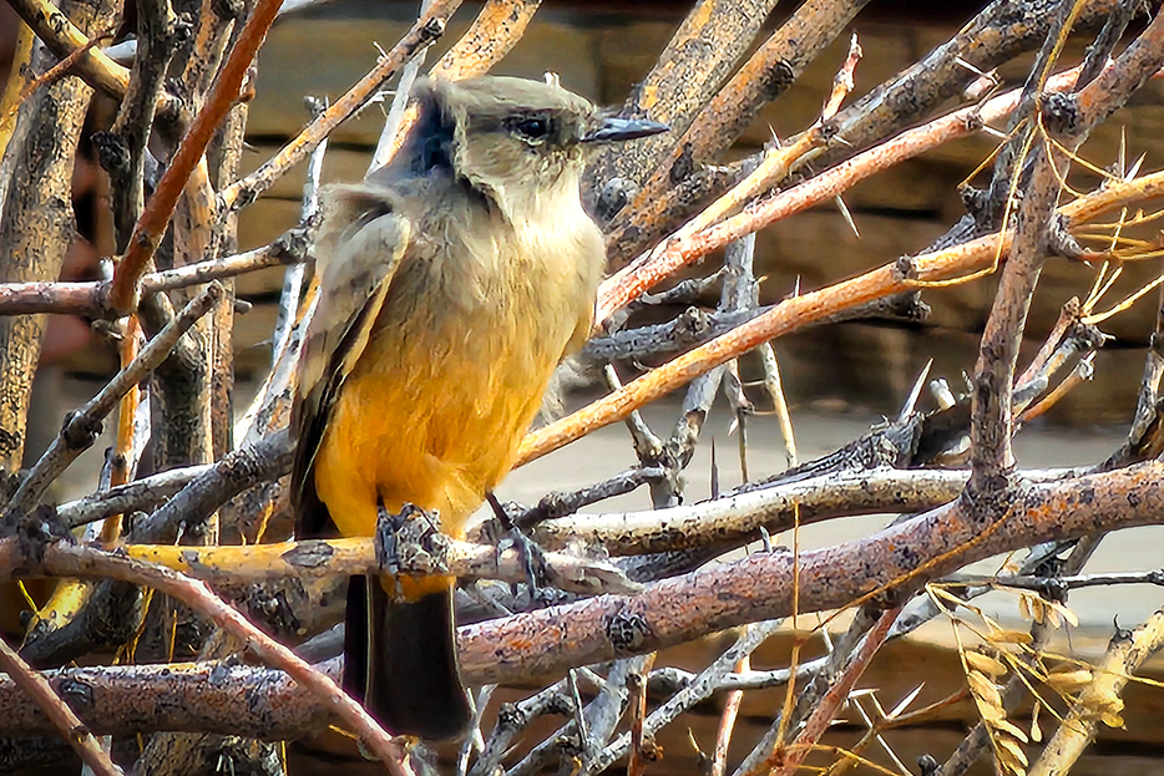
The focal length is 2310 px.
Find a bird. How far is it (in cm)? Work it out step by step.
Position in the image: (443, 355)
Edge pixels: (360, 698), (506, 82)
Size in pixels = sqrt((506 - 360)^2 + (698 - 82)^2) = 633 px
Actual size ≈ 16.4 cm
Depth = focal length * actual size / size in pixels = 2310 * 16.4 / 633 = 59.8 cm
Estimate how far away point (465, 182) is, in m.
0.60
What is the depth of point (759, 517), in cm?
54.2
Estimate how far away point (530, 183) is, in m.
0.61
